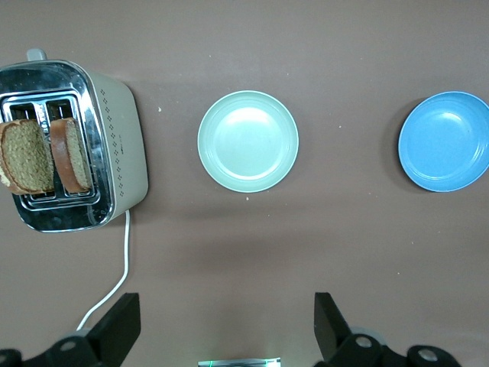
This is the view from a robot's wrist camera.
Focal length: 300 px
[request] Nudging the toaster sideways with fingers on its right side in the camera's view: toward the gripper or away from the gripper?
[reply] Away from the gripper
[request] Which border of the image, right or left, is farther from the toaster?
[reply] Right
